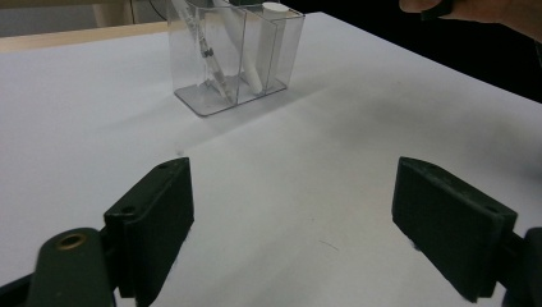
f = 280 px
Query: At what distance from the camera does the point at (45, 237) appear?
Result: roughly 6 in
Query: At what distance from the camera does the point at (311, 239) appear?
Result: roughly 8 in
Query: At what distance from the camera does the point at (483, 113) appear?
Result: roughly 15 in
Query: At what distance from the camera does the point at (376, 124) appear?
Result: roughly 12 in
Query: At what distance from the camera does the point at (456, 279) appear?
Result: roughly 3 in
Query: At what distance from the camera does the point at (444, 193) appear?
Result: roughly 3 in
